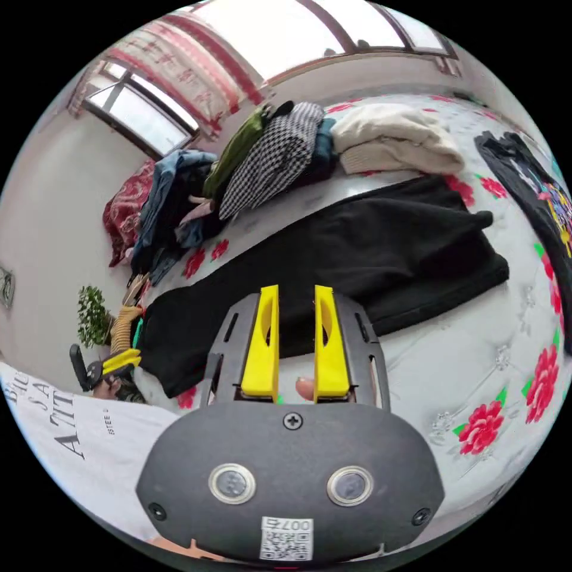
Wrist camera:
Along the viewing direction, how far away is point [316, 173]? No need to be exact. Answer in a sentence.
The camera's distance to point [316, 173] comes out to 0.38 m.
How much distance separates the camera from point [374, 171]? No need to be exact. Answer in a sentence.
The camera sees point [374, 171] at a depth of 0.34 m.
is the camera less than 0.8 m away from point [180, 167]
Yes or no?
Yes
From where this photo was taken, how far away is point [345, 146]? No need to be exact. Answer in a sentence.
Point [345, 146] lies at roughly 0.33 m from the camera.
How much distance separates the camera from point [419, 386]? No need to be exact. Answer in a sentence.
From the lens, point [419, 386] is about 0.16 m away.
